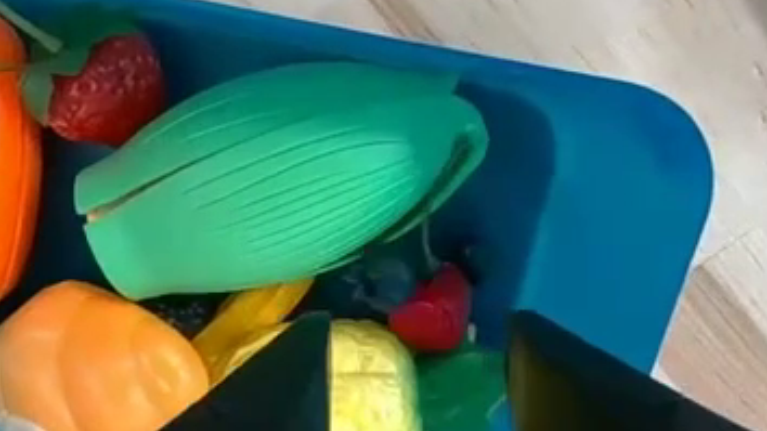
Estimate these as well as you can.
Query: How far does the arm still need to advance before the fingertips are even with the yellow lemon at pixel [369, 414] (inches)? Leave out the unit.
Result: 1.5
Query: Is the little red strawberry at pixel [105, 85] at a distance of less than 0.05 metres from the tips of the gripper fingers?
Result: no
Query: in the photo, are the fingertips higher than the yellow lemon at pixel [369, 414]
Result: yes
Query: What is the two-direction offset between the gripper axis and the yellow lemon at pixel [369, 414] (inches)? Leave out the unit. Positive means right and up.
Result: [-0.4, -1.7]
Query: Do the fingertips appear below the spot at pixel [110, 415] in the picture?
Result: no
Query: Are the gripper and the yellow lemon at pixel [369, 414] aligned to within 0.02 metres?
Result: no
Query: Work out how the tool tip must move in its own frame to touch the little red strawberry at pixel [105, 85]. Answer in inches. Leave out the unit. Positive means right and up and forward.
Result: [-2.7, 1.1, 2.5]
